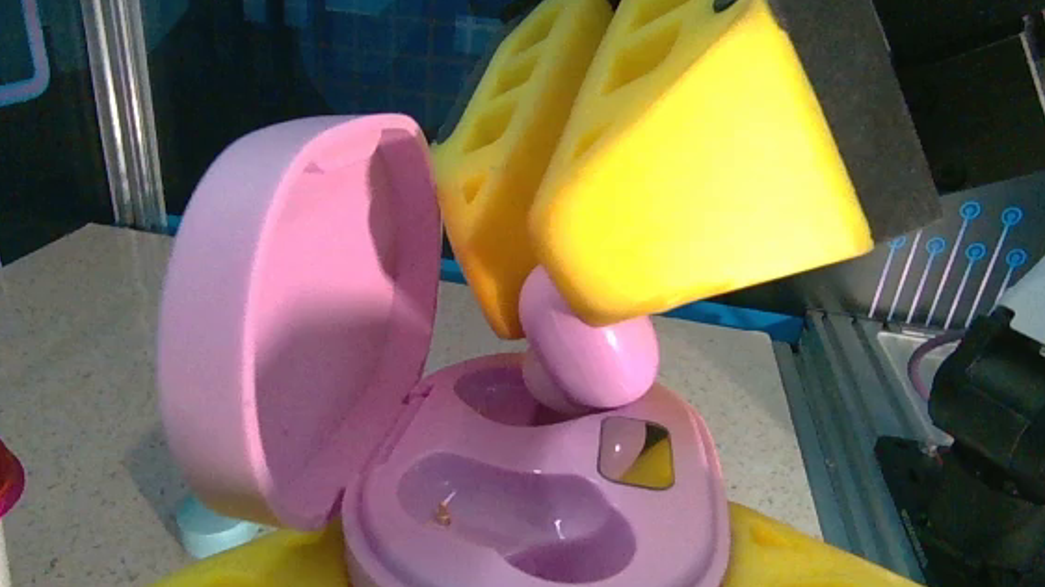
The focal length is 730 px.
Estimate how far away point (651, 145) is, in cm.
8.0
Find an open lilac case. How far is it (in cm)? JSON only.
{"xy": [545, 586], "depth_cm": 6.1}
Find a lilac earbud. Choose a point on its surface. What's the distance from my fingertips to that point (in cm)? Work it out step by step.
Where the fingertips would meet: at (535, 550), depth ≈ 9.3 cm
Lilac earbud: at (586, 359), depth ≈ 8.7 cm
Forward = object depth − fingertip depth = 8.7 − 9.3 = -0.6 cm
Right of the fingertips ≈ 0.6 cm
Down from the fingertips ≈ -2.5 cm
Straight-line distance = √(forward² + right² + down²) = √((-0.6)² + 0.6² + (-2.5)²) = 2.6 cm
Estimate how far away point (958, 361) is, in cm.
39.5
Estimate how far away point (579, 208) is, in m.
0.08
